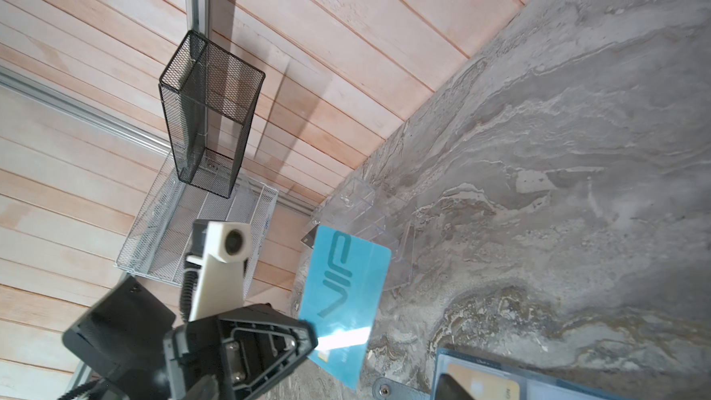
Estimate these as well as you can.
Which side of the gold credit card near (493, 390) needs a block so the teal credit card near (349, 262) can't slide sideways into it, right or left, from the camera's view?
left
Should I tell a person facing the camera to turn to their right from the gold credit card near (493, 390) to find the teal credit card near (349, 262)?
yes
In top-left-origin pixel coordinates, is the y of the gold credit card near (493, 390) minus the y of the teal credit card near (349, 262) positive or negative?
positive
